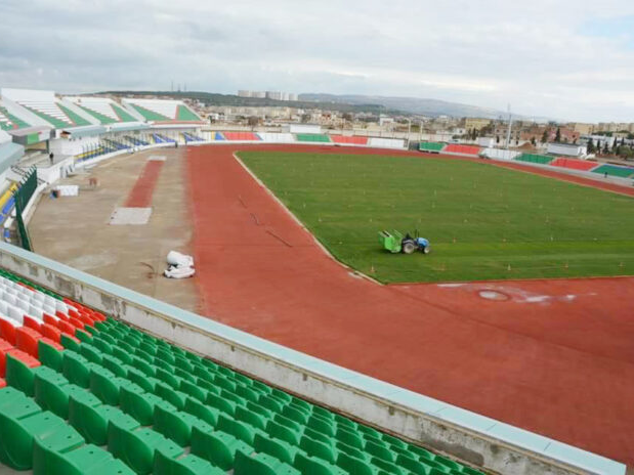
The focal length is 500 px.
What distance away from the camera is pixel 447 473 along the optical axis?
7.74 m

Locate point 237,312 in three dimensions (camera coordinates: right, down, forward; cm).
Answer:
(-302, 284, 1879)

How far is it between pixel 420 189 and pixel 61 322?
42.8 meters

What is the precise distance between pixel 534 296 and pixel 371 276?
7186 millimetres

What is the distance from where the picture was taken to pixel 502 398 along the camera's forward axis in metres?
13.7

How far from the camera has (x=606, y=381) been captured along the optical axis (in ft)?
49.0

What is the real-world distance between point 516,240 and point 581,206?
62.3ft

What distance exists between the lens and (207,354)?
1284 cm

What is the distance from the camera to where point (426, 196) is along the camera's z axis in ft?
152

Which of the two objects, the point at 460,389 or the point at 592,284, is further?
the point at 592,284

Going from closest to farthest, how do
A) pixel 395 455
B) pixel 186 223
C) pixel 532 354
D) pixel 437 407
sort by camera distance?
pixel 395 455 < pixel 437 407 < pixel 532 354 < pixel 186 223

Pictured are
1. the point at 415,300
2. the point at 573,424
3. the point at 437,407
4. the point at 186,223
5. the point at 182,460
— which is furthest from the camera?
the point at 186,223

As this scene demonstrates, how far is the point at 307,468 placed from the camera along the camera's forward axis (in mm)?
5992

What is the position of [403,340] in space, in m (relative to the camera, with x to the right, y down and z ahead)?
(2.95, 3.53, 17.04)

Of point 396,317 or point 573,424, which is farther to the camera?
point 396,317

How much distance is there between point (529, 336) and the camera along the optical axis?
1782cm

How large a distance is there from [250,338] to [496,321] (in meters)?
10.4

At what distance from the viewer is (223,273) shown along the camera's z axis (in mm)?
22935

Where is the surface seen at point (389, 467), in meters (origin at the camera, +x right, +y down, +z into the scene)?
(1.06, 3.35, 7.24)

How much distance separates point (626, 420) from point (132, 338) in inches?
504

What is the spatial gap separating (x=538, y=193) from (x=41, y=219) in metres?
45.5

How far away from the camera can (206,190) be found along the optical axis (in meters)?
43.9

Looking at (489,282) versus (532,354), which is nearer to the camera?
(532,354)
